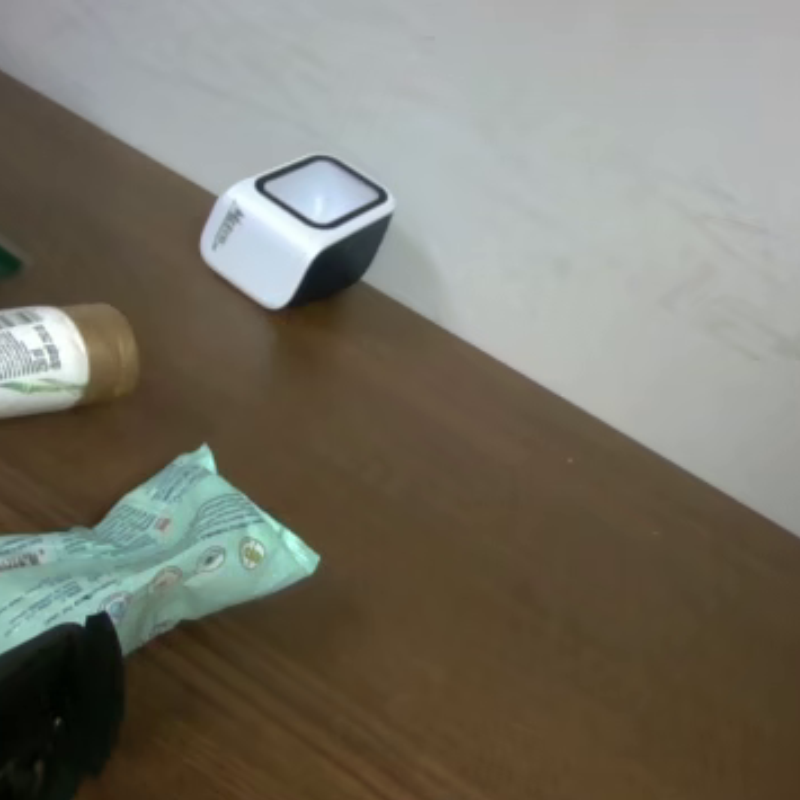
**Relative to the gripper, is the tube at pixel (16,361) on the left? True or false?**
True

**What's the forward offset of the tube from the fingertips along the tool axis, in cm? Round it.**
I'd say 21 centimeters.

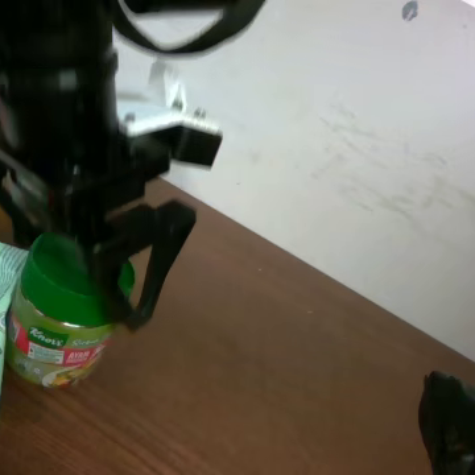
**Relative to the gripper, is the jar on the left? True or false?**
True

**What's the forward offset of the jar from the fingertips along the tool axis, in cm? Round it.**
I'd say 13 centimeters.

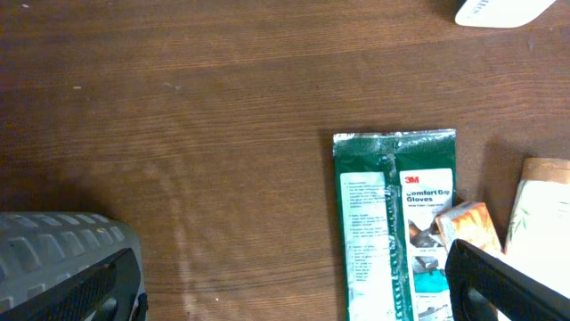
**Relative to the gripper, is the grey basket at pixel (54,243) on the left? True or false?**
True

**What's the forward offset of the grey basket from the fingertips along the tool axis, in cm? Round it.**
I'd say 10 centimeters.

